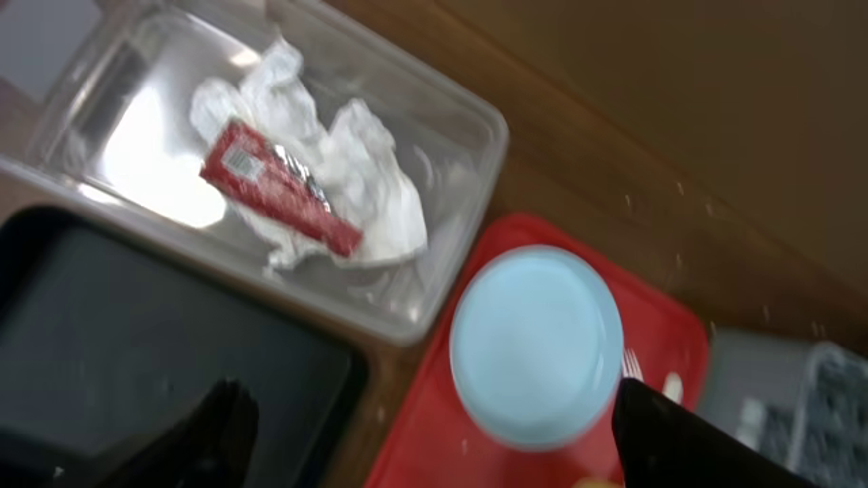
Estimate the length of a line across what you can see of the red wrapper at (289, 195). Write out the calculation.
Physical size ~ 13.5 cm
Endpoints: (214, 145), (360, 242)
Size in the image = sqrt((360 - 214)**2 + (242 - 145)**2) = 175 px
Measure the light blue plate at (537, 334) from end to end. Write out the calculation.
Physical size ~ 19.0 cm
Endpoints: (537, 247), (537, 449)
Size in the image = 449 - 247 = 202 px
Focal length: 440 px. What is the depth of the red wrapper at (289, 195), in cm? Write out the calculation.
Distance = focal length * physical size / size in the image = 440 * 13.5 / 175 = 33.9 cm
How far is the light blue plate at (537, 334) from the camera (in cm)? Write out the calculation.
Distance = focal length * physical size / size in the image = 440 * 19.0 / 202 = 41.4 cm
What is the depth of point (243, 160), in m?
0.337
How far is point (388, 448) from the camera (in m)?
0.384
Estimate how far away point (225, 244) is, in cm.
36.1
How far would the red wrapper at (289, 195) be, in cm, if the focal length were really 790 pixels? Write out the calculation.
Distance = focal length * physical size / size in the image = 790 * 13.5 / 175 = 60.9 cm
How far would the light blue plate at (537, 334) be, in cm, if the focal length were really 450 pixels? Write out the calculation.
Distance = focal length * physical size / size in the image = 450 * 19.0 / 202 = 42.3 cm
